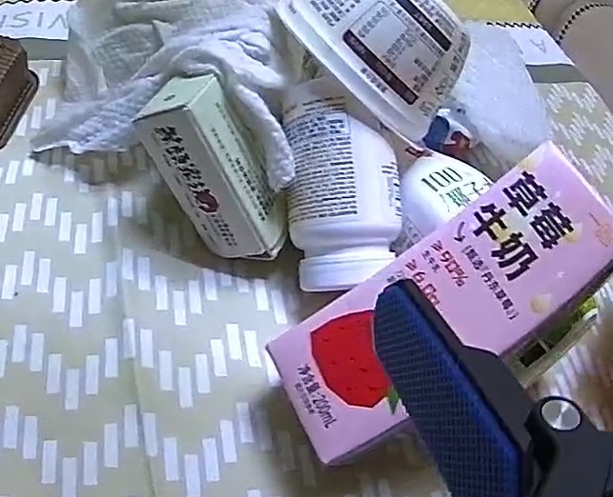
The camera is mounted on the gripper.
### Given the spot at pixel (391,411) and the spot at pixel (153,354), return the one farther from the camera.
The spot at pixel (153,354).

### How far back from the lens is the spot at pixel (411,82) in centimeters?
20.9 centimetres.

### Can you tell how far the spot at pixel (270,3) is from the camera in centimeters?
23.0 centimetres.

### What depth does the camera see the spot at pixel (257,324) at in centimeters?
22.0 centimetres.

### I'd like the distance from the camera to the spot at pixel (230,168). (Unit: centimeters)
20.2 centimetres.

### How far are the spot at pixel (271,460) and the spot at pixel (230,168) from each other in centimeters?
10.1 centimetres.

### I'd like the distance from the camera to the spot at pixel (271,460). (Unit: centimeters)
18.7 centimetres.

